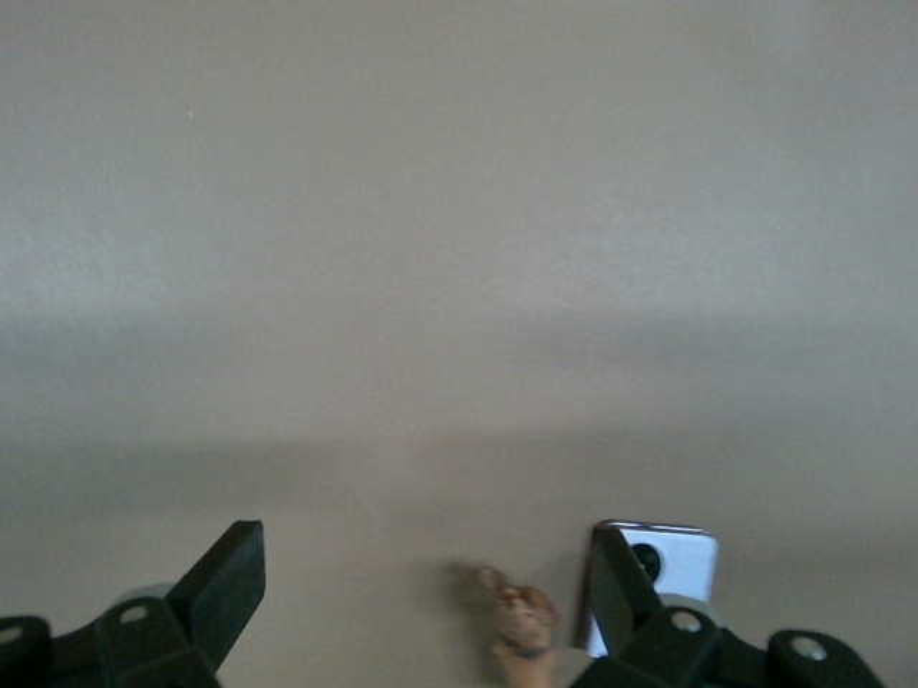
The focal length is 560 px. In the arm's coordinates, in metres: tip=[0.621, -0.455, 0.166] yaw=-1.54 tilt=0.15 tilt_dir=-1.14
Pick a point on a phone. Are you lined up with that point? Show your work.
Phone: at (677, 555)
Where the gripper would land: (406, 448)
Gap right in the image: about 0.163 m
Gap up in the image: about -0.072 m
Image right, in the arm's axes = (cos(yaw), sin(yaw)) = (cos(-1.54), sin(-1.54)) = (0.031, -1.000)
Image up, in the arm's axes = (-sin(yaw), cos(yaw)) = (1.000, 0.031)
Move = gap right * image right + gap up * image up = 0.163 * (0.031, -1.000) + (-0.072) * (1.000, 0.031) = (-0.067, -0.165) m
Target = tip + move = (0.621, -0.455) + (-0.067, -0.165) = (0.554, -0.620) m
Distance to move = sqrt((-0.067)^2 + (-0.165)^2) = 0.178 m
Lined up (within 0.02 m)? 0.178 >= 0.02, so no
